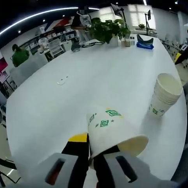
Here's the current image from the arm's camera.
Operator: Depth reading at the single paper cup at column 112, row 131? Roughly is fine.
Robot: 69 millimeters
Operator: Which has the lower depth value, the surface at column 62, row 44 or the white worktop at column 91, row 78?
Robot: The white worktop at column 91, row 78
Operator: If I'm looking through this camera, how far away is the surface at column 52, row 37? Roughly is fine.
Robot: 3594 millimeters
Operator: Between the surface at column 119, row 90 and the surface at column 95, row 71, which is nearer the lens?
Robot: The surface at column 119, row 90
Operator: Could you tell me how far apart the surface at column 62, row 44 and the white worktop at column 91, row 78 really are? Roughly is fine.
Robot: 2907 millimeters
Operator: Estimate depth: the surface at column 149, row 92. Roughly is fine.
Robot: 255 millimeters
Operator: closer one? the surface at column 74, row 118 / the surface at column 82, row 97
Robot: The surface at column 74, row 118
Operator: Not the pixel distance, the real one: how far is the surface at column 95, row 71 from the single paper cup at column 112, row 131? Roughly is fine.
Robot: 380 millimeters
